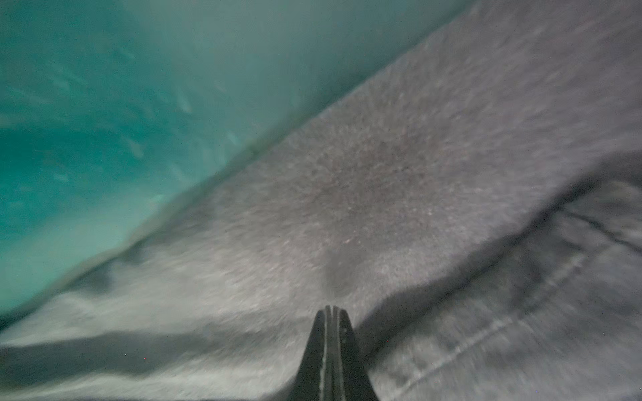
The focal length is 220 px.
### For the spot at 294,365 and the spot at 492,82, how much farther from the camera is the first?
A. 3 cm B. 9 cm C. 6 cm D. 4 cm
C

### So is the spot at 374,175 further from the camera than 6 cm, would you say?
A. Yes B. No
A

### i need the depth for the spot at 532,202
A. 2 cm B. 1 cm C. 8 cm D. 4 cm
C

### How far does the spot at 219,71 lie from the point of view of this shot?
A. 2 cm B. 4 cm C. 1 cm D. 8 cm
D

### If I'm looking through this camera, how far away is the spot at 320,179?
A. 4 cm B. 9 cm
B

